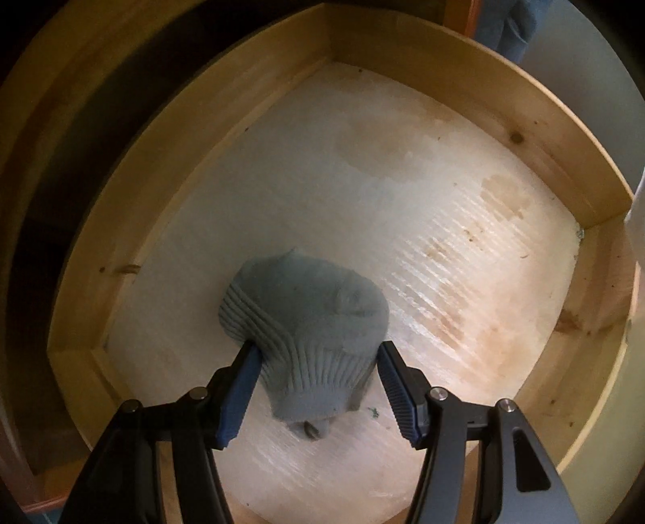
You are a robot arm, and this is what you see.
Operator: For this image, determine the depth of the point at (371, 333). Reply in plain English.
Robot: 4.3 inches or so.
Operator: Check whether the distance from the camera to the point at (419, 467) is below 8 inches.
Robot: Yep
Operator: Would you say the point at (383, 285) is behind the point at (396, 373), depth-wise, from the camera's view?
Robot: Yep
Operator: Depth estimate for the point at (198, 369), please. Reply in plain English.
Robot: About 5.5 inches.
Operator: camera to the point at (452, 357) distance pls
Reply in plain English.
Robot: The point at (452, 357) sits about 4.7 inches away.
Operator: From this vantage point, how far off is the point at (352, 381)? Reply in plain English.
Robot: Depth: 4.3 inches.
